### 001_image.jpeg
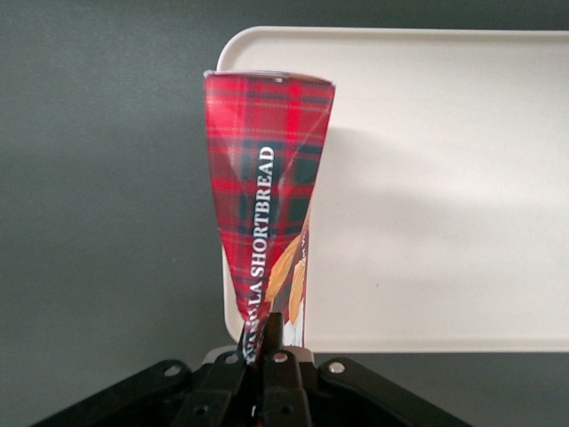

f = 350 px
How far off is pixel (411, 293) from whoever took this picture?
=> 307 mm.
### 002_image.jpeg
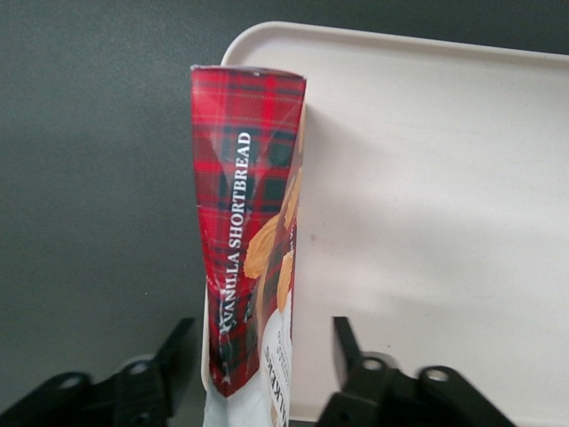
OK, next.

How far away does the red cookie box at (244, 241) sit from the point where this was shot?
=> 122 mm.
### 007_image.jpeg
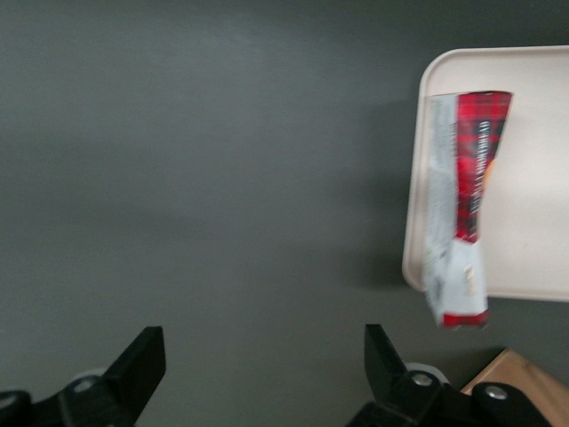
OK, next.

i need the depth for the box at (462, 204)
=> 282 mm.
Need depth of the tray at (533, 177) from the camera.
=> 364 mm.
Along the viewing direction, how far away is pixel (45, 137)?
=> 437 mm.
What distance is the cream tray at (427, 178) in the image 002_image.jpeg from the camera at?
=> 227 mm.
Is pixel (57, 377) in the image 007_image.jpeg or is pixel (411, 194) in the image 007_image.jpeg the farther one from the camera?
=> Pixel (57, 377) in the image 007_image.jpeg.
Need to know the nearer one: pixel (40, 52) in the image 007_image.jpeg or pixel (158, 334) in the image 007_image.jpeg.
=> Pixel (158, 334) in the image 007_image.jpeg.
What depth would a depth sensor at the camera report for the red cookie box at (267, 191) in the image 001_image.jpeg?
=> 106 mm.
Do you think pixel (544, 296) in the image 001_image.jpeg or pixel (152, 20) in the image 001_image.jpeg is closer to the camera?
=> Pixel (152, 20) in the image 001_image.jpeg.
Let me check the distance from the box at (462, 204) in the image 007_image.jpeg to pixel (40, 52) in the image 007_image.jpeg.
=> 489 mm.
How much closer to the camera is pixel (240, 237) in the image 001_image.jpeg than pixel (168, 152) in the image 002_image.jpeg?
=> 114 mm.
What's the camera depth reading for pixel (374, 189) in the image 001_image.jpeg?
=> 285 mm.
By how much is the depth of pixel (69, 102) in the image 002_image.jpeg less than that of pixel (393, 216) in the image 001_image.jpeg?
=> 73 mm.
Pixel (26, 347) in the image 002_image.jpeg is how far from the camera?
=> 254 mm.
